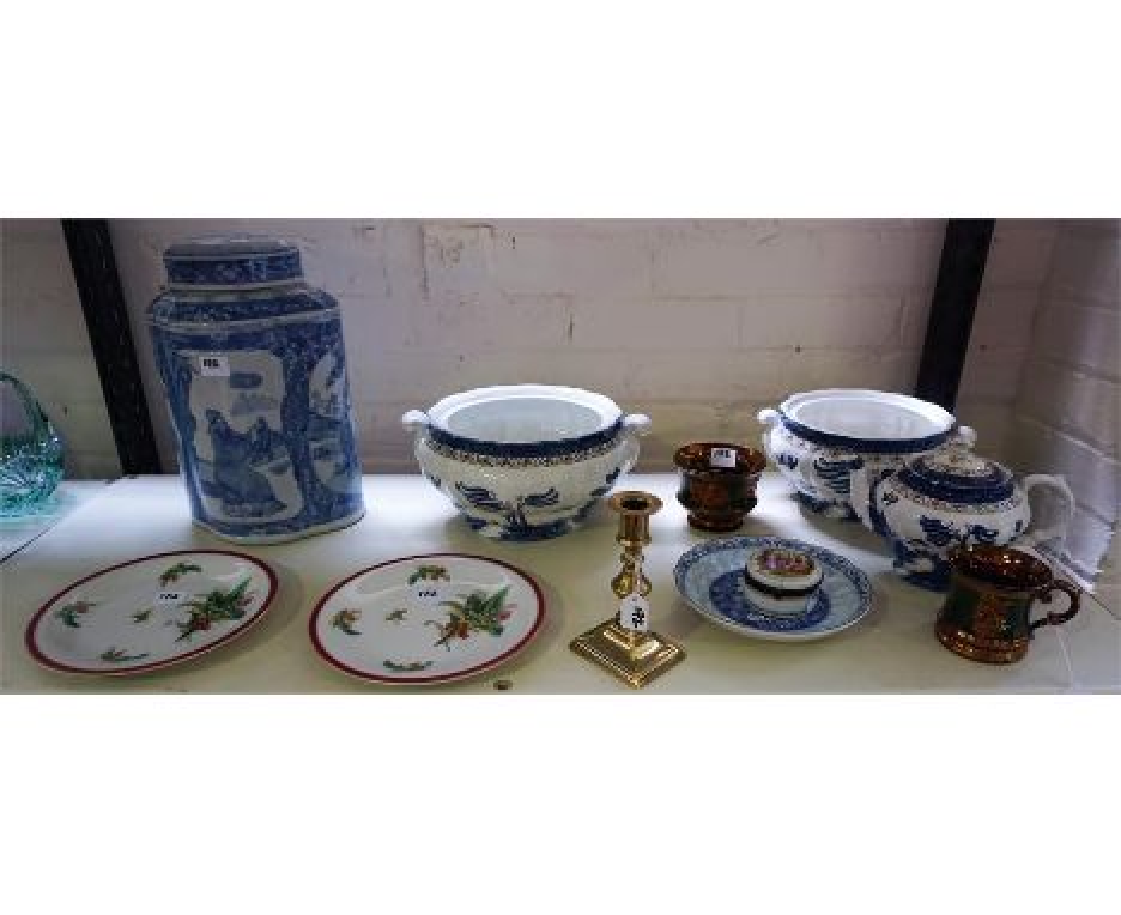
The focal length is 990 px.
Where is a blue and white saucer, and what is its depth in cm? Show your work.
Pixel: (743, 616)
Edges: (674, 576), (870, 607)
Size in pixels = √((870 − 674)² + (607 − 576)²) = 198 px
True size ≈ 19.7 cm
Depth = focal length × true size ÷ size in pixels = 990 × 19.7 ÷ 198 = 98.5 cm
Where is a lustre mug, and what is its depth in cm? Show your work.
Pixel: (997, 602)
Edges: (935, 633), (1052, 576)
Size in pixels = √((1052 − 935)² + (633 − 576)²) = 130 px
True size ≈ 11.8 cm
Depth = focal length × true size ÷ size in pixels = 990 × 11.8 ÷ 130 = 89.9 cm
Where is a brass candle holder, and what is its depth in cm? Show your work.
Pixel: (631, 580)
Edges: (628, 683), (633, 492)
Size in pixels = √((633 − 628)² + (683 − 492)²) = 191 px
True size ≈ 17.3 cm
Depth = focal length × true size ÷ size in pixels = 990 × 17.3 ÷ 191 = 89.7 cm
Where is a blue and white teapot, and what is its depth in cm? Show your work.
Pixel: (952, 508)
Edges: (856, 511), (1071, 504)
Size in pixels = √((1071 − 856)² + (511 − 504)²) = 215 px
True size ≈ 20.6 cm
Depth = focal length × true size ÷ size in pixels = 990 × 20.6 ÷ 215 = 94.9 cm
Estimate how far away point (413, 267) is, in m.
1.221
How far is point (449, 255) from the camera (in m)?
1.216
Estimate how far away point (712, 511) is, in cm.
111.7
